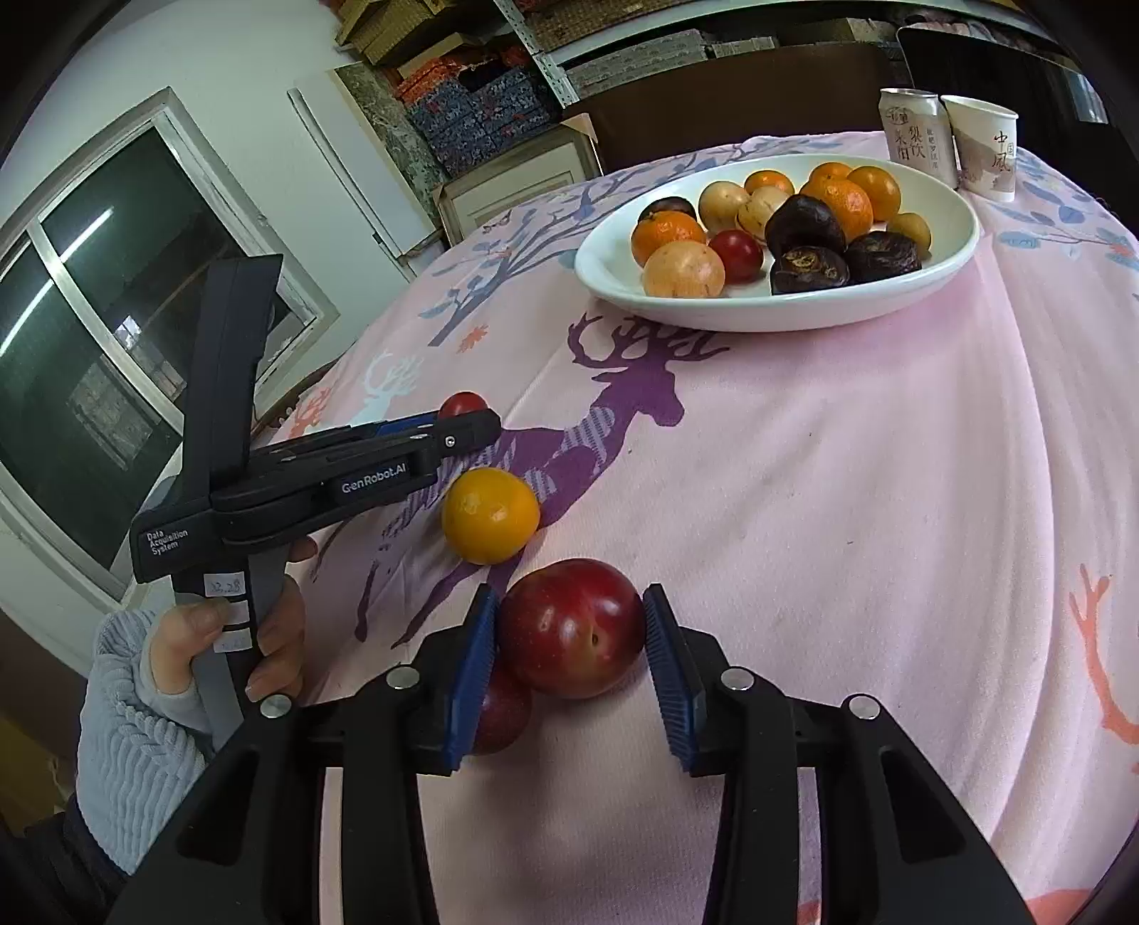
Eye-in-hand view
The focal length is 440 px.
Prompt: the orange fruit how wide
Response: 1.4 inches

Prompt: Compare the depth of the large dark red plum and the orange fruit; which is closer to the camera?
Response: the large dark red plum

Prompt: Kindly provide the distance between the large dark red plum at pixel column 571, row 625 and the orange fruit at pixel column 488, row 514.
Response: 2.5 inches

